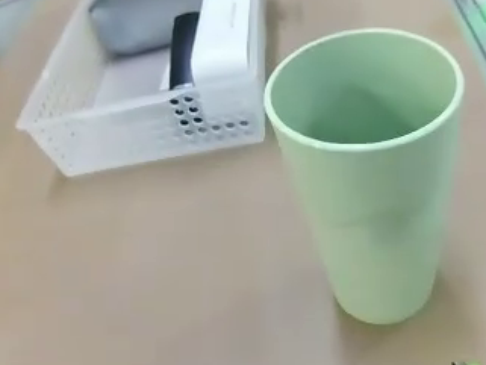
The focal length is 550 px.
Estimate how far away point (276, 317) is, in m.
0.354
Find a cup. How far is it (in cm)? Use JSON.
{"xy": [364, 102], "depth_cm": 28.4}
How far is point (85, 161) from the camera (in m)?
0.478
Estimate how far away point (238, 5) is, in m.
0.473
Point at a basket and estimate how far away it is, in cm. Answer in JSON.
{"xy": [97, 114], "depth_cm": 42.3}
